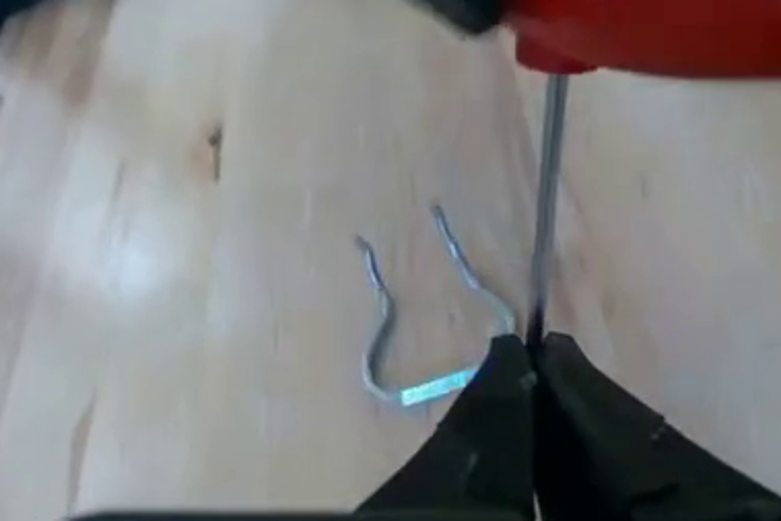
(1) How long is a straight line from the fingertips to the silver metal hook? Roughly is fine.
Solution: 0.08 m
